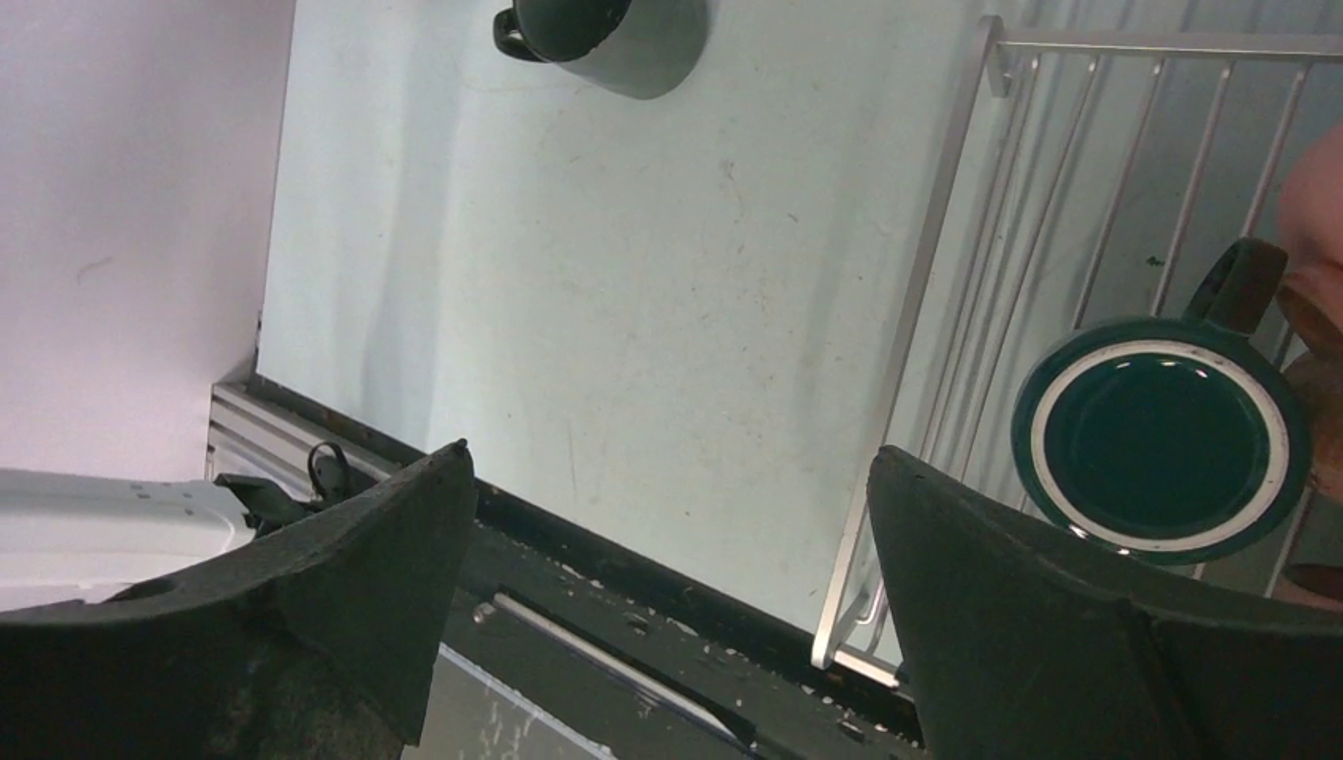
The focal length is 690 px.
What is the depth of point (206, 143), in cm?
68.5
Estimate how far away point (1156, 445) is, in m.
0.219
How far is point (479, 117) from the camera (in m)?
0.535
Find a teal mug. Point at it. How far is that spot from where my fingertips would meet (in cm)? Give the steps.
Where the fingertips would meet: pixel (669, 458), depth ≈ 14.9 cm
Teal mug: pixel (1158, 418), depth ≈ 21.8 cm
Forward = object depth - fingertip depth = 21.8 - 14.9 = 6.9 cm
Right of the fingertips ≈ 15.7 cm
Down from the fingertips ≈ -0.4 cm
Straight-line distance = sqrt(forward^2 + right^2 + down^2) = sqrt(6.9^2 + 15.7^2 + (-0.4)^2) = 17.2 cm
